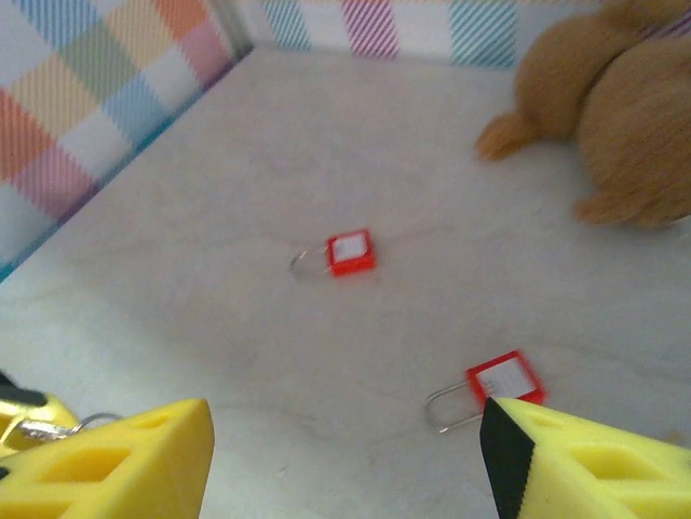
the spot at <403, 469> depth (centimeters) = 31.3
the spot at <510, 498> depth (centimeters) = 8.0
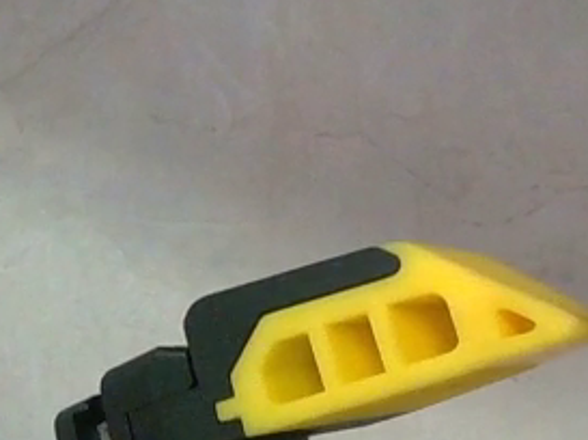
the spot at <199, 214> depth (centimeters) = 45.8
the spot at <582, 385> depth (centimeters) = 32.4
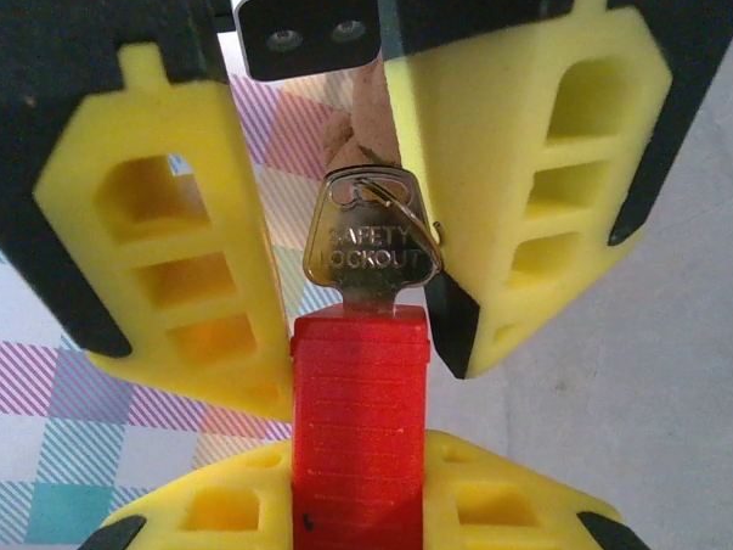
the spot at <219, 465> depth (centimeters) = 7.5
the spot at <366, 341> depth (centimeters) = 6.6
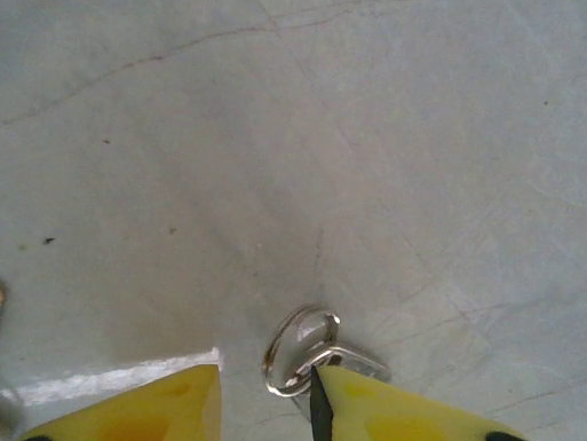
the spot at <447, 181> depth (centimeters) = 10.5
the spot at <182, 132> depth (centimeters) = 8.7
